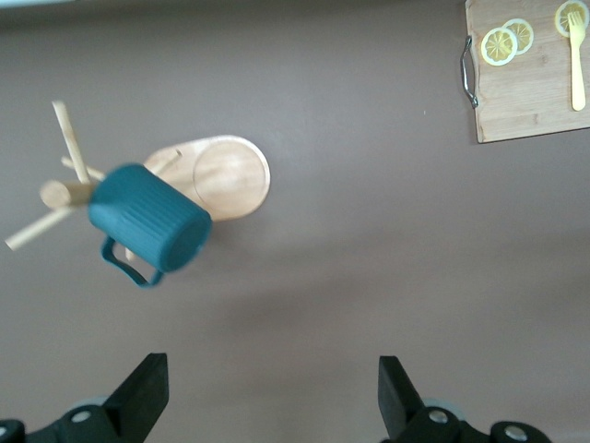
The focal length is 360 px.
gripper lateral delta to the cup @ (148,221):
left 13.2 cm
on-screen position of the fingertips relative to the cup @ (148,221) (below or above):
below
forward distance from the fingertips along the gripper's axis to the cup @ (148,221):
18.1 cm
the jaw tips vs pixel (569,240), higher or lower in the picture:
lower
